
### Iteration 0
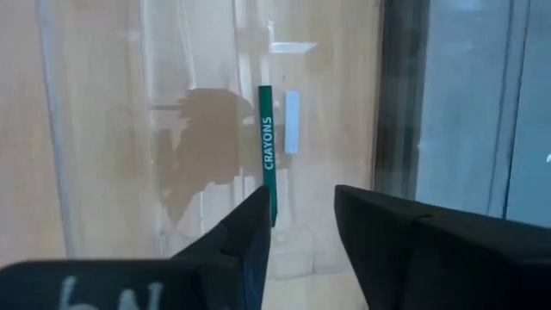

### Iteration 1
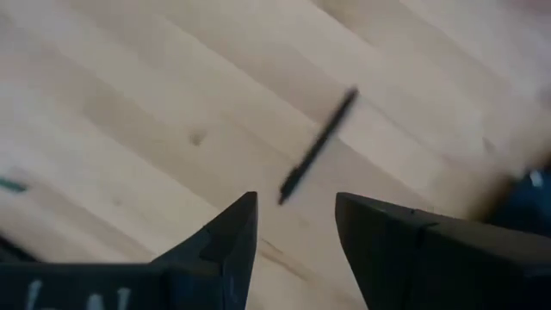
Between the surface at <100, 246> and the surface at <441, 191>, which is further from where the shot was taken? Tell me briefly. The surface at <100, 246> is the more distant one.
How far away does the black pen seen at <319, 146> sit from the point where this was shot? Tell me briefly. Around 29.9 centimeters.
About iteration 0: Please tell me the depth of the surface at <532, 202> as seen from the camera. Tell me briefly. 24.8 centimeters or so.
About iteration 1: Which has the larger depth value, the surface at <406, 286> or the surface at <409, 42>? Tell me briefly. It's the surface at <409, 42>.
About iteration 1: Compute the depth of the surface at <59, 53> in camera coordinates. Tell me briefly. 31.1 centimeters from the camera.
